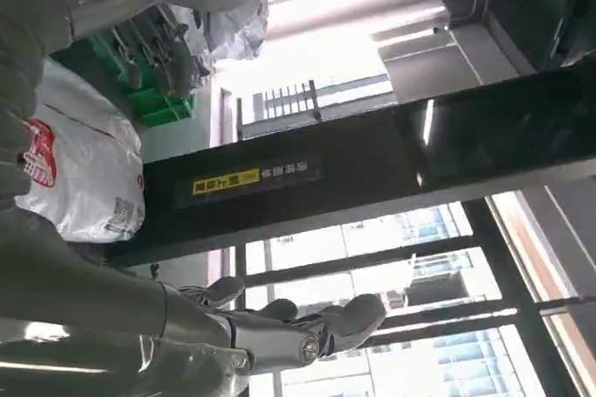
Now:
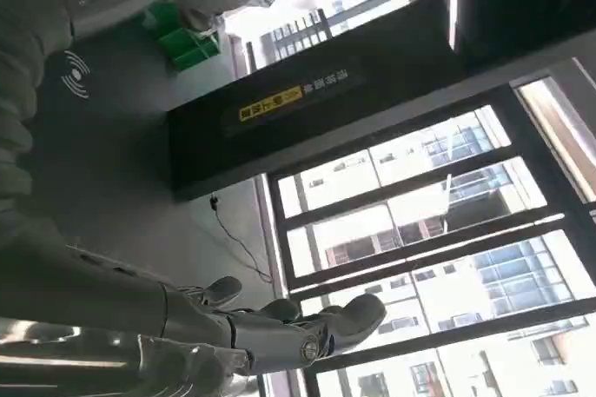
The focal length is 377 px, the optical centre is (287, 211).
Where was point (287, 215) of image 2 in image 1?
[249, 273]
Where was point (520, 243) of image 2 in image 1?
[475, 332]
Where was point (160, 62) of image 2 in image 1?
[127, 117]
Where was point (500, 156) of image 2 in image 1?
[463, 245]
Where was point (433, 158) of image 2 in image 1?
[401, 232]
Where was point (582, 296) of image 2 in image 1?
[529, 395]
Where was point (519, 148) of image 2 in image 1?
[480, 241]
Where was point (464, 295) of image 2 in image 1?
[418, 375]
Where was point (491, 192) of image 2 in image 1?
[452, 273]
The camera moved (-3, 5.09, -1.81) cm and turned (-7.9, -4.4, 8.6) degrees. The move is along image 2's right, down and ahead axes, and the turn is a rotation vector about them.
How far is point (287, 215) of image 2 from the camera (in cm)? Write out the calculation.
Match in image 1: (249, 273)
Lens distortion: small
With the camera's turn undone = (249, 273) rotated by (7.9, 4.4, -8.6) degrees = (284, 223)
Parallax in y = 223 - 215 = 8 px, too small to triangulate
Depth by eye ≈ 374.8 cm
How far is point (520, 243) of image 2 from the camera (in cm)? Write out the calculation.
Match in image 1: (475, 332)
Lens distortion: small
With the camera's turn undone = (475, 332) rotated by (7.9, 4.4, -8.6) degrees = (519, 249)
Parallax in y = 249 - 243 = 6 px, too small to triangulate
Depth by eye ≈ 283.1 cm
